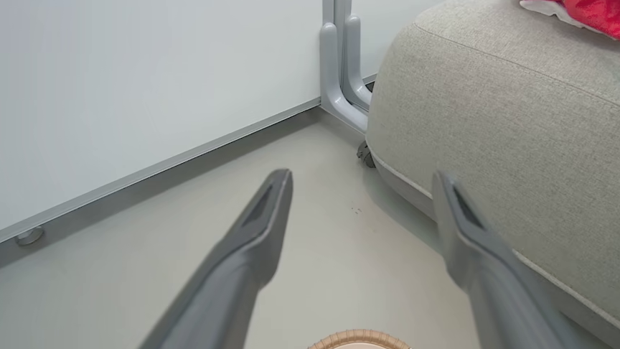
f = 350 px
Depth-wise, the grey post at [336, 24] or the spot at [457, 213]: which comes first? spot at [457, 213]
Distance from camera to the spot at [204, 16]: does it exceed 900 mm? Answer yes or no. no
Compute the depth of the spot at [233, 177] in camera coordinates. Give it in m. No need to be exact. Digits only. 0.70
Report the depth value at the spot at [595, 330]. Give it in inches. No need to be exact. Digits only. 16
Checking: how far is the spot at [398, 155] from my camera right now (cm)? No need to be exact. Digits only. 51
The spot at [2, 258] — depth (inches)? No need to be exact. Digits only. 23
